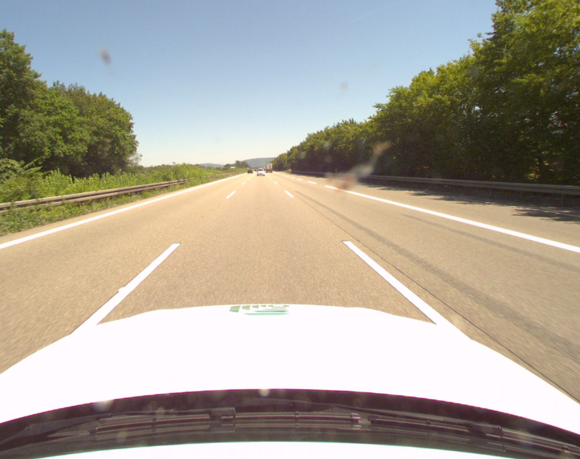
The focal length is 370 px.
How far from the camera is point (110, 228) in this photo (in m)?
9.40

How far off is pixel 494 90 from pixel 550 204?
9847 mm

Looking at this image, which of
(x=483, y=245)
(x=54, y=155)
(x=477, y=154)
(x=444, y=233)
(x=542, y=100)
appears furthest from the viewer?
(x=54, y=155)

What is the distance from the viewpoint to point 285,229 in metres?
9.37

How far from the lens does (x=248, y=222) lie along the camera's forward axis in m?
10.5

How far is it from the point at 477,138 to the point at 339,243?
20305mm

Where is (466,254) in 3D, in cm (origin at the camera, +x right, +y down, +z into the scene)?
(292, 36, 671)

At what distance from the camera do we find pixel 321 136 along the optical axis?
236 feet

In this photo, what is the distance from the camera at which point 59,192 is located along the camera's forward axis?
12.4 m

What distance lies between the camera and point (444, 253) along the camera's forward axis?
6.79 meters

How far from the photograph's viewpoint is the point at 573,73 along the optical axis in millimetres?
14154

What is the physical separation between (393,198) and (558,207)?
6029 millimetres

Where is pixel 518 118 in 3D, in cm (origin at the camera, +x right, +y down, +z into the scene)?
(1093, -536, 1839)

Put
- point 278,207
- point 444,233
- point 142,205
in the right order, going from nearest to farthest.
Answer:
1. point 444,233
2. point 278,207
3. point 142,205

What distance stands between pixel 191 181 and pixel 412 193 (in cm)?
2091

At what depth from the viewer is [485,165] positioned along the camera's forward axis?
897 inches

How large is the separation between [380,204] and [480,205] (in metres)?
3.51

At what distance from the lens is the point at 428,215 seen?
11907 mm

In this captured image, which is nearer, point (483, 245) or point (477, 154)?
point (483, 245)

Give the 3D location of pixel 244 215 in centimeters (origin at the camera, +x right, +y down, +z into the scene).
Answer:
(-155, -50, 1214)

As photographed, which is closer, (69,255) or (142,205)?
(69,255)

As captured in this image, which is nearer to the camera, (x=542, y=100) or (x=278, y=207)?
(x=278, y=207)

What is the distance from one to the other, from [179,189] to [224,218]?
18836 mm
